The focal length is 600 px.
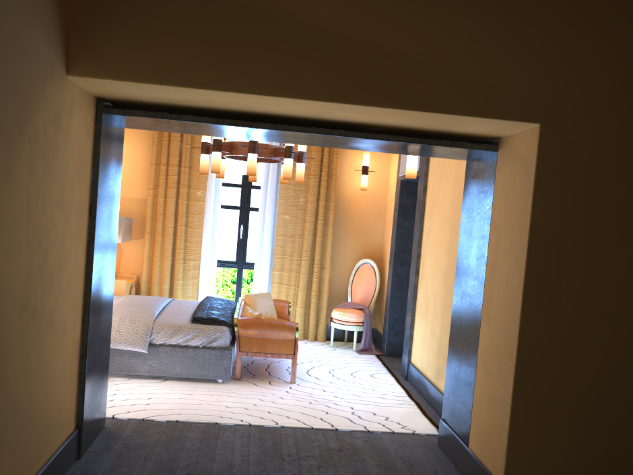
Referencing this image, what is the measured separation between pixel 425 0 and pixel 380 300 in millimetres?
5229

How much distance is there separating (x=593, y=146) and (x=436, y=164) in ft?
8.80

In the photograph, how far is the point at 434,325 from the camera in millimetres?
5545

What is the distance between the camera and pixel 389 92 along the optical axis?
3170mm

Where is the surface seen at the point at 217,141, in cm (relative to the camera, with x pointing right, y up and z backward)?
(-92, 90, -558)

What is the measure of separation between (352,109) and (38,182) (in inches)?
64.1

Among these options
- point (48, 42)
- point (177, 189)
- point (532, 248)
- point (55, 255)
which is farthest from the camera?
point (177, 189)

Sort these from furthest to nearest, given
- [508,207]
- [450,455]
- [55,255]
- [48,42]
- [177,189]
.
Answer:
1. [177,189]
2. [450,455]
3. [508,207]
4. [55,255]
5. [48,42]

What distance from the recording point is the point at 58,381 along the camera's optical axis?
10.6ft

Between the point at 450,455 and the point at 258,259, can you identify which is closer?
the point at 450,455

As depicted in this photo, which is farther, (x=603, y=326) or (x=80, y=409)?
(x=80, y=409)

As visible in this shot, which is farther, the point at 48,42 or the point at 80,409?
the point at 80,409

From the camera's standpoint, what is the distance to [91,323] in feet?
12.0

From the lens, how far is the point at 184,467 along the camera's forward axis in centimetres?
364

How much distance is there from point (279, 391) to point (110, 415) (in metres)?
1.56

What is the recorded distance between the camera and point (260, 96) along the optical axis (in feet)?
10.3

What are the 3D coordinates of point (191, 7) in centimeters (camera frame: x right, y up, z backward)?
(-63, 117, -306)

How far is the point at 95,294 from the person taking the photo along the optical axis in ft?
12.2

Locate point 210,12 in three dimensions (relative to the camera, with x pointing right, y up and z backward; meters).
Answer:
(-0.54, 1.14, -3.07)

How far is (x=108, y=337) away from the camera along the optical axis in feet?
13.4

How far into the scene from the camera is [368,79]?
316cm

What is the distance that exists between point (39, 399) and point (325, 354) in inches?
175

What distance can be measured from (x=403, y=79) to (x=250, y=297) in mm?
4163
